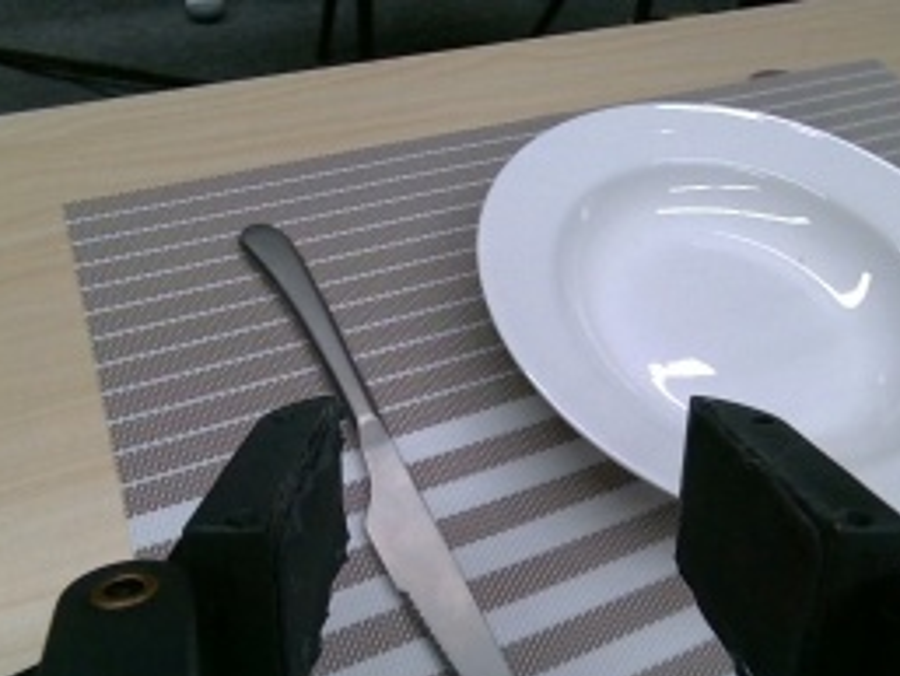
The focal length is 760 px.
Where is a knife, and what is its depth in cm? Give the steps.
Pixel: (400, 509)
Edge pixels: (364, 531), (420, 503)
Size in pixels = √((420 - 364)² + (531 - 503)²) = 63 px
Physical size ≈ 2.0 cm
Depth = focal length · physical size / size in pixels = 760 · 2.0 / 63 = 24.1 cm
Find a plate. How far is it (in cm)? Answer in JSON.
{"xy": [761, 292], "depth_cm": 31.1}
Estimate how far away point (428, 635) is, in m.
0.225
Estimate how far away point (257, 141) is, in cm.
34.3
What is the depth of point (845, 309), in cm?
30.9
